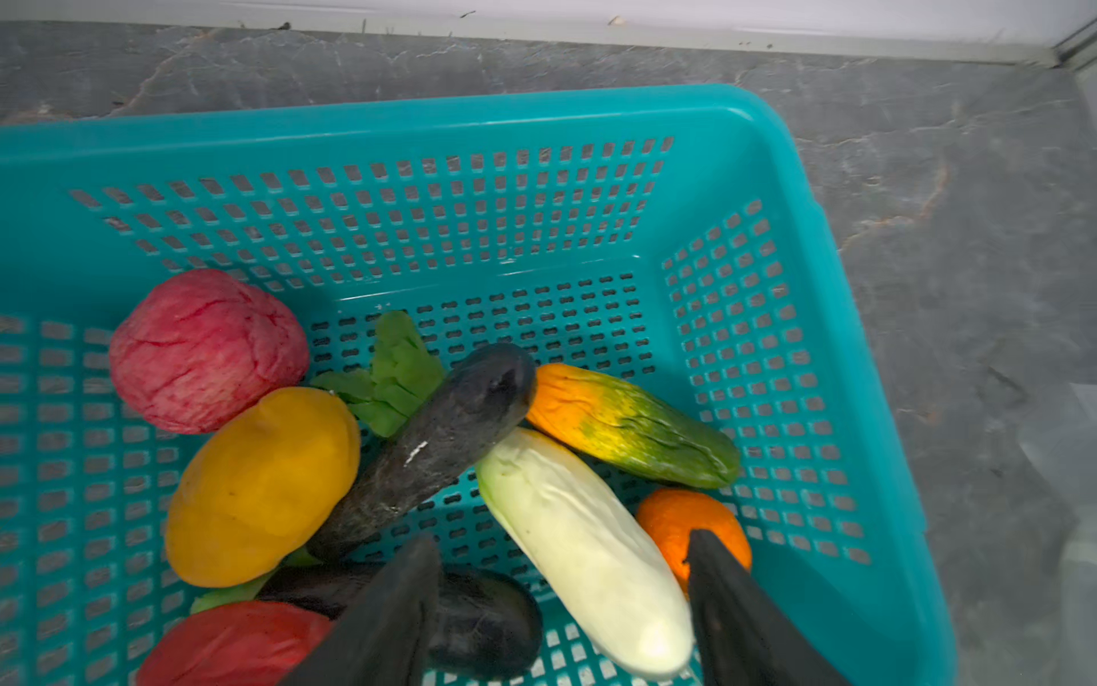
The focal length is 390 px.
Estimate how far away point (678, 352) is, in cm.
25.6
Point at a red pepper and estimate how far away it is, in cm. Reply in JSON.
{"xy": [237, 644], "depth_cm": 14.8}
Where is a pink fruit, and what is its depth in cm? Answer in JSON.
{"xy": [207, 346], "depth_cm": 16.2}
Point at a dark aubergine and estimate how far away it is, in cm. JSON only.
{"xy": [477, 406], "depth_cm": 17.4}
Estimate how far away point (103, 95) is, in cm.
24.0
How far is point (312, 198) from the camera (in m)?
0.174
